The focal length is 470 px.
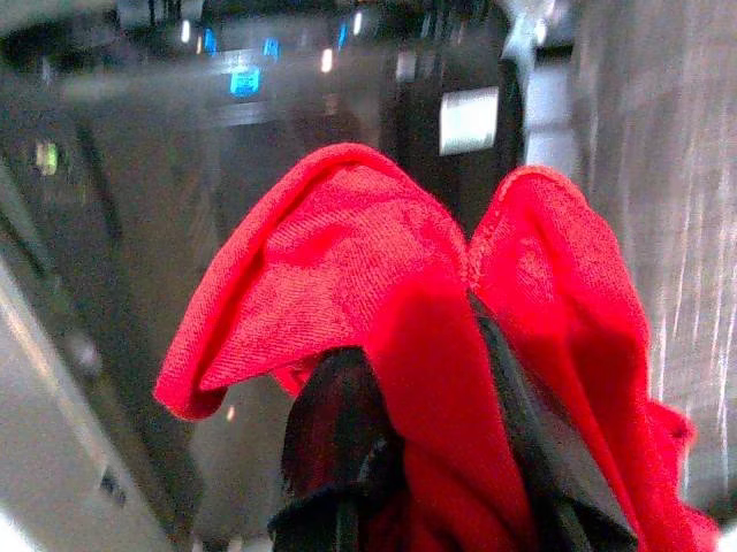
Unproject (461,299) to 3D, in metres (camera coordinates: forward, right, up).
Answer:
(0.069, 0.014, -0.004)

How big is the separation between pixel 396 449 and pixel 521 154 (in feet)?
1.364

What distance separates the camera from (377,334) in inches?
2.66

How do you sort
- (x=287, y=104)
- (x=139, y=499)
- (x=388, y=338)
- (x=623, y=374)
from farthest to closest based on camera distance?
(x=139, y=499) > (x=287, y=104) > (x=623, y=374) > (x=388, y=338)

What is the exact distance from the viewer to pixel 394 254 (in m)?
0.073

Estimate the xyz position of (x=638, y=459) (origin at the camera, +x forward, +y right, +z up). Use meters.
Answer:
(0.091, 0.053, -0.037)

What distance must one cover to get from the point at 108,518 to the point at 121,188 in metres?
0.419

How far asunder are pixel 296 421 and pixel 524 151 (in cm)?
41.4

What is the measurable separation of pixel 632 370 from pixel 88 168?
1.553 ft

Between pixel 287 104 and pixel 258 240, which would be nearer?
pixel 258 240

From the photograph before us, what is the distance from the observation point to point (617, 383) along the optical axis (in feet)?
0.303

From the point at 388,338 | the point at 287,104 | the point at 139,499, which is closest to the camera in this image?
the point at 388,338

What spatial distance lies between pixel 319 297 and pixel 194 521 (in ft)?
2.541

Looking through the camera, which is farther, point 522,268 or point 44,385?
point 44,385

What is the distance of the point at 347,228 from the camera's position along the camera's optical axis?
8.2 centimetres

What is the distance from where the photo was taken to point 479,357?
64 millimetres

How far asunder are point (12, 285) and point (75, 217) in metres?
0.093

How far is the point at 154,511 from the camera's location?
0.664 m

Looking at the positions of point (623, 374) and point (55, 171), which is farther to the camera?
point (55, 171)

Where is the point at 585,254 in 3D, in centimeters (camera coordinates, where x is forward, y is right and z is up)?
(9.2, 4.3, 0.3)

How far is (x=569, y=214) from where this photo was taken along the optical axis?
95mm

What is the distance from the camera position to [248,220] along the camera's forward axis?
87 mm

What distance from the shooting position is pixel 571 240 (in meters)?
0.094
